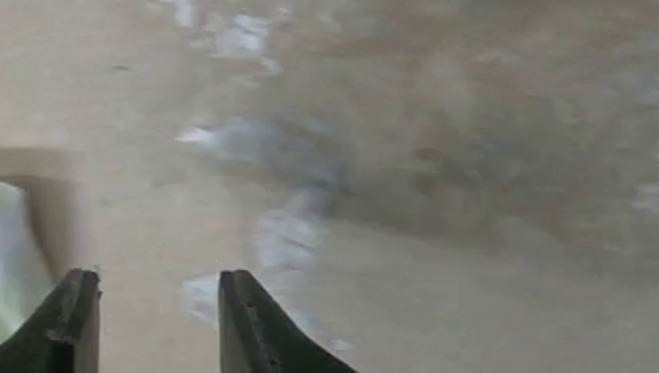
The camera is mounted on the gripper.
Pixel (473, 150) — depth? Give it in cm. 15.5
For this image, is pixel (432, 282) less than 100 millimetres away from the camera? no
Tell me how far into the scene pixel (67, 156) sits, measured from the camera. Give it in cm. 17.6
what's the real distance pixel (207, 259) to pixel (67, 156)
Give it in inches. 1.5
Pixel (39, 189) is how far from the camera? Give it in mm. 181
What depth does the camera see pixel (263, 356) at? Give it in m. 0.100
